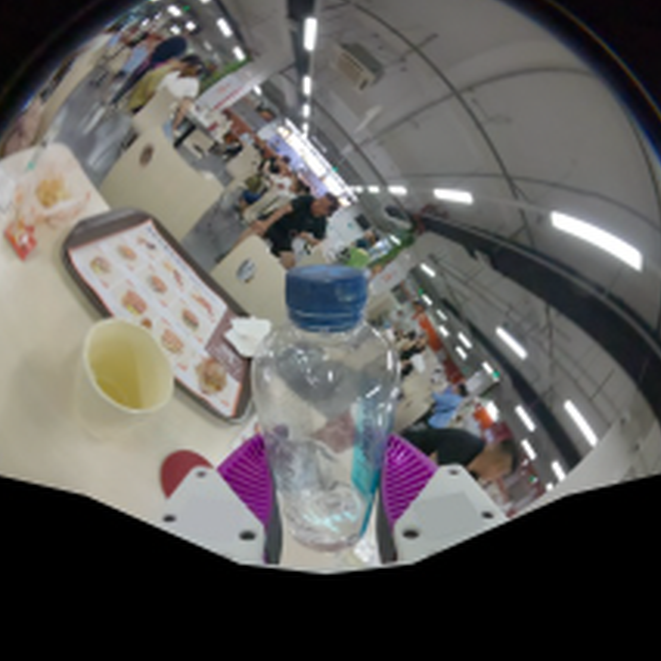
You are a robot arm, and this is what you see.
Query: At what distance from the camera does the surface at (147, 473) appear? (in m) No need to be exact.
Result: Approximately 0.2 metres.
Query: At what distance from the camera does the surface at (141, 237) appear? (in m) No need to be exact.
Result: Approximately 0.4 metres.
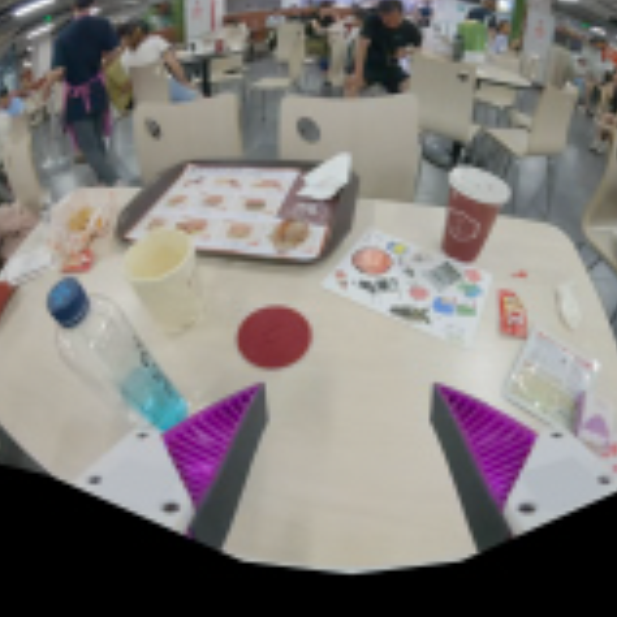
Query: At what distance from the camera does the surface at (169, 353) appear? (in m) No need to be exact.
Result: Approximately 0.4 metres.
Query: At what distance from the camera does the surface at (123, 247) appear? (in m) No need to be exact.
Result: Approximately 0.5 metres.
